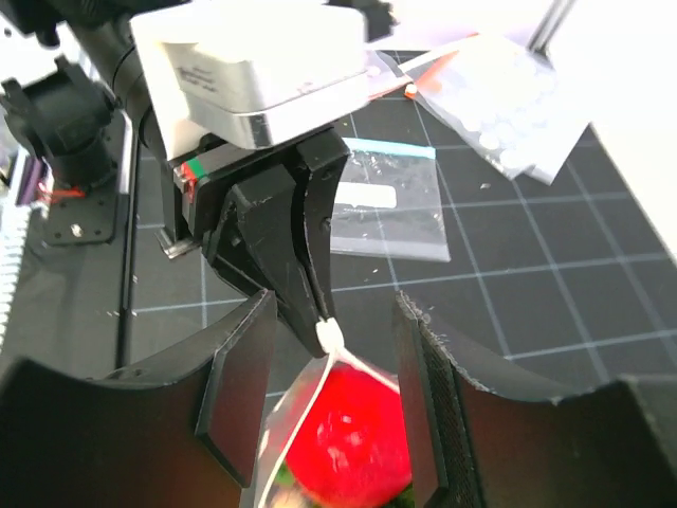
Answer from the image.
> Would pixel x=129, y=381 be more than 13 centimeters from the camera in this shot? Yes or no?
no
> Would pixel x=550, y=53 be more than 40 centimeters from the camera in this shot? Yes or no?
yes
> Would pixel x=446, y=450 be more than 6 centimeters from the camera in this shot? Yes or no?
yes
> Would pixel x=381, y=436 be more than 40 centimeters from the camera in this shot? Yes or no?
no
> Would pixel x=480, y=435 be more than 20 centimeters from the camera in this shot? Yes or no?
no
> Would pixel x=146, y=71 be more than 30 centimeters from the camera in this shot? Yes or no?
no
